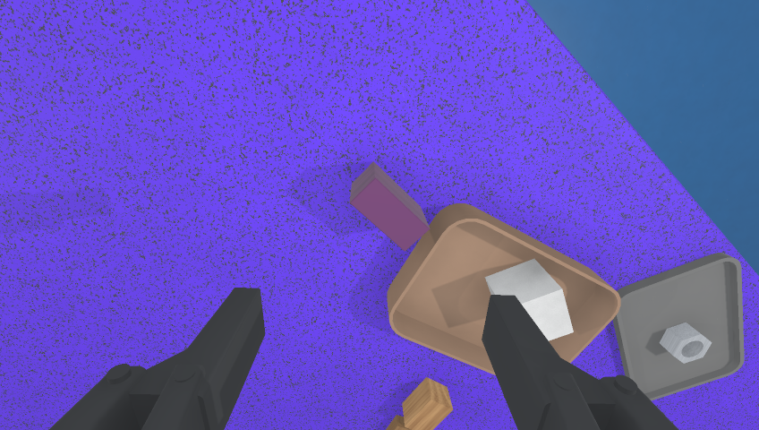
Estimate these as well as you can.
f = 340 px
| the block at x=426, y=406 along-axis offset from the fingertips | 7.3 in |
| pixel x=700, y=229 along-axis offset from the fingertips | 8.9 in |
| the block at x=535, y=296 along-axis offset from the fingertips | 6.5 in |
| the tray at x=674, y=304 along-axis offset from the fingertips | 8.8 in |
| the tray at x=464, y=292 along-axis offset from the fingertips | 8.5 in |
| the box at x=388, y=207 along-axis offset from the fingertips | 6.4 in |
